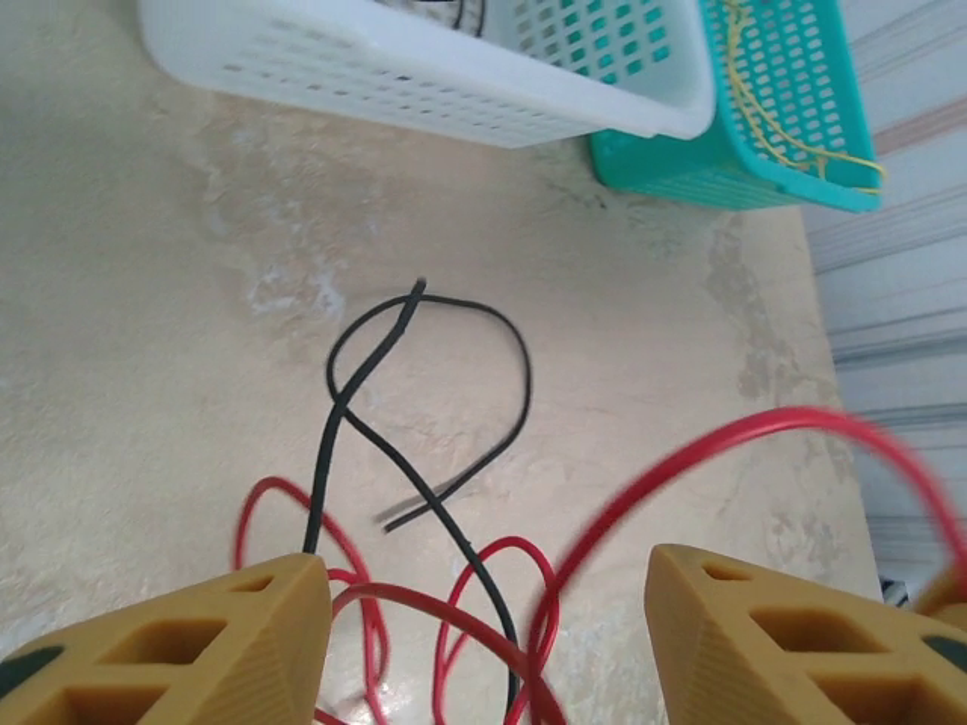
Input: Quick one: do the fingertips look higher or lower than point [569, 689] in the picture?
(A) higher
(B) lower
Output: (A) higher
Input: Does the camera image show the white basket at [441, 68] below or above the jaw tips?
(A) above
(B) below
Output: (A) above
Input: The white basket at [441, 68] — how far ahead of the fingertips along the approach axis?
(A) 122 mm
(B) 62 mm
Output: (A) 122 mm
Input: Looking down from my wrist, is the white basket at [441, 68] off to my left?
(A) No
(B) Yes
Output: (B) Yes
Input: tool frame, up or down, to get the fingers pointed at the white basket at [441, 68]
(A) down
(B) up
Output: (B) up
